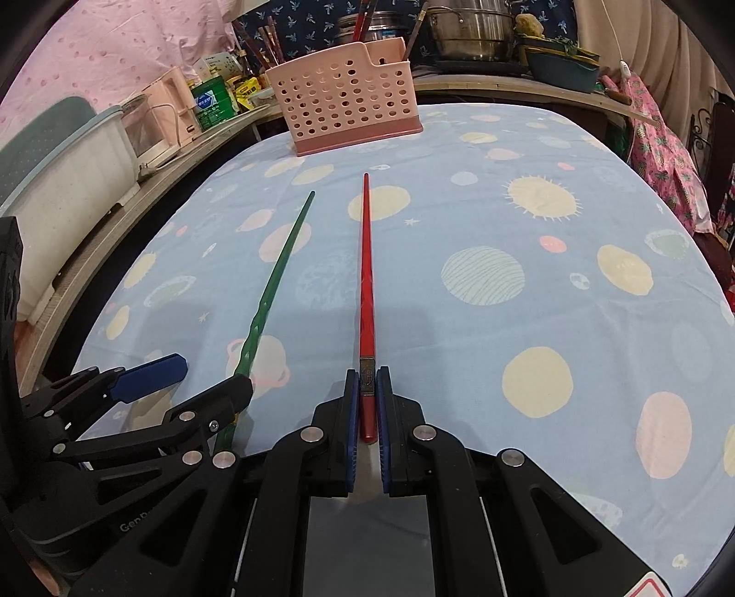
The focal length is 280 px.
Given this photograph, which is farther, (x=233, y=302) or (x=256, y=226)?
(x=256, y=226)

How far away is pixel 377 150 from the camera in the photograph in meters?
0.31

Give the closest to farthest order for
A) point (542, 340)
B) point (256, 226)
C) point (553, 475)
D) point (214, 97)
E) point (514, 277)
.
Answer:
point (553, 475), point (542, 340), point (514, 277), point (256, 226), point (214, 97)

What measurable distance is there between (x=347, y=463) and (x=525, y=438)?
3.05 inches

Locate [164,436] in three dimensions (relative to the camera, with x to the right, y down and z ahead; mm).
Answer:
(-67, 42, 68)

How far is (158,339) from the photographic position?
18.7 centimetres

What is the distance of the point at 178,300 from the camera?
21.2 cm

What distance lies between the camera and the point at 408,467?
6.6cm

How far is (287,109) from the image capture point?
0.31m

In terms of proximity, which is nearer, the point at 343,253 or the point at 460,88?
the point at 343,253

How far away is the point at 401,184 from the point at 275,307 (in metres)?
0.15

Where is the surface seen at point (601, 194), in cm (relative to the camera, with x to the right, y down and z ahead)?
(21.0, -10.4, 17.8)

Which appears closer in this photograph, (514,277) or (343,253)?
(514,277)

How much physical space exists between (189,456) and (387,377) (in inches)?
3.12

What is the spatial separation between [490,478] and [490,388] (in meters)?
0.06

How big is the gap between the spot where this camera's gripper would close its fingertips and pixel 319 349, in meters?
0.04

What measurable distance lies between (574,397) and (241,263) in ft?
0.80

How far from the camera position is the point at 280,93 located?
0.950 ft

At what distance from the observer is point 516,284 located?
145mm

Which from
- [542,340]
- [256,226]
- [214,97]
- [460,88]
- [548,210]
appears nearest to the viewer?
[542,340]

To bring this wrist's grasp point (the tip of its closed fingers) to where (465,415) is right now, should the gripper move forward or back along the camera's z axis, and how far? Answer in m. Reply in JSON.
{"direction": "back", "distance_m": 0.018}

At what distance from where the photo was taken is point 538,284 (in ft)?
0.46

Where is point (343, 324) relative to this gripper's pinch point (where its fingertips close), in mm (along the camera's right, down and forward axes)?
(-15, -28, 26)

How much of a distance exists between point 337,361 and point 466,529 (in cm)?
10.8

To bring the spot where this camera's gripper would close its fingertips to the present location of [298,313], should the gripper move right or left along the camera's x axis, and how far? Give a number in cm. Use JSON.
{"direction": "left", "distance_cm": 4.4}

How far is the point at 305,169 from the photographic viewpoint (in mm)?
314

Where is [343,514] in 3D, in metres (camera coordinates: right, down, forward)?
(-0.011, 0.084, 0.094)
